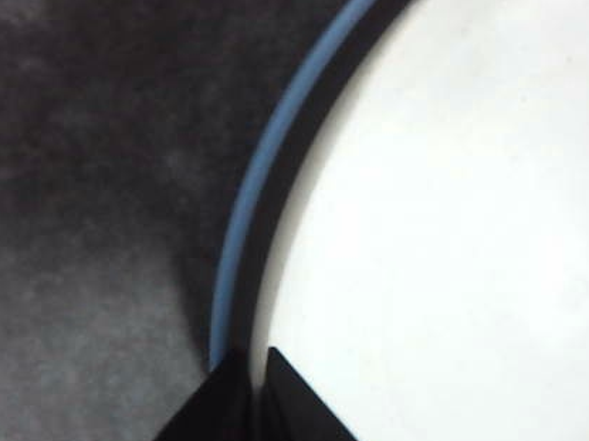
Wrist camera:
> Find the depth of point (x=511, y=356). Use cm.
Its depth is about 18.2 cm.
